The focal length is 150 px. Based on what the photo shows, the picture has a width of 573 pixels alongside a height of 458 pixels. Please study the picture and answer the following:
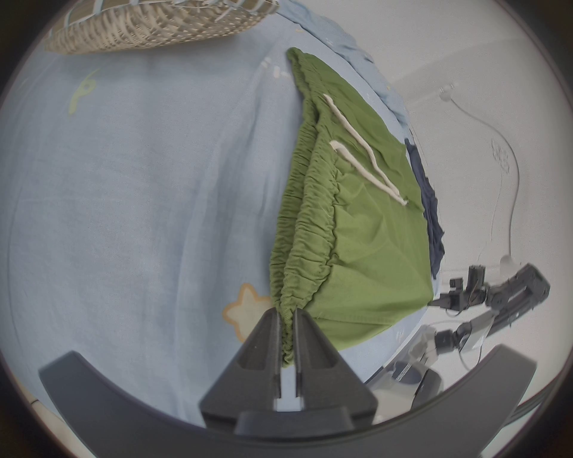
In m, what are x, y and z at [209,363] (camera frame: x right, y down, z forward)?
(-0.047, 0.082, 0.069)

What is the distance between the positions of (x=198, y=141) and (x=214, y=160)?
18mm

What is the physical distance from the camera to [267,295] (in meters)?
0.100

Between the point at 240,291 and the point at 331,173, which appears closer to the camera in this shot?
the point at 240,291

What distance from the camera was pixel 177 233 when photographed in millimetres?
74

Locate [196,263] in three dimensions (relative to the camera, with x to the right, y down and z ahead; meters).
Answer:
(-0.050, 0.019, 0.077)

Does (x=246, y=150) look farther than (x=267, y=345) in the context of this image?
Yes

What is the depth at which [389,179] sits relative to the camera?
20.5 centimetres

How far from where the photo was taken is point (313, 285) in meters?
0.091

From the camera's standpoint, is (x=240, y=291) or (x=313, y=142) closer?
(x=240, y=291)

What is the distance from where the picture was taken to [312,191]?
0.336ft

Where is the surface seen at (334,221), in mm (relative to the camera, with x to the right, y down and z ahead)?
(36, -5, 111)

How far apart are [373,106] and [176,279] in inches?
24.12

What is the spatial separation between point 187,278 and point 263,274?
0.153 ft

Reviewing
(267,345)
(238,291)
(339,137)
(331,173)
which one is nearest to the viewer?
(267,345)

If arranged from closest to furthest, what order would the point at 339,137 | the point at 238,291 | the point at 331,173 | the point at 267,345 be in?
the point at 267,345 → the point at 238,291 → the point at 331,173 → the point at 339,137

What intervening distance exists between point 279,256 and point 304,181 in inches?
2.25

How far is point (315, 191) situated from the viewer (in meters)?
0.103

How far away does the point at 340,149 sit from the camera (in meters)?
0.133

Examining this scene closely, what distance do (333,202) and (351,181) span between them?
0.037 meters

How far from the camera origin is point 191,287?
2.90 inches

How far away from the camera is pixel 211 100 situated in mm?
92

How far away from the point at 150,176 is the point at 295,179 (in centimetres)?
9.6
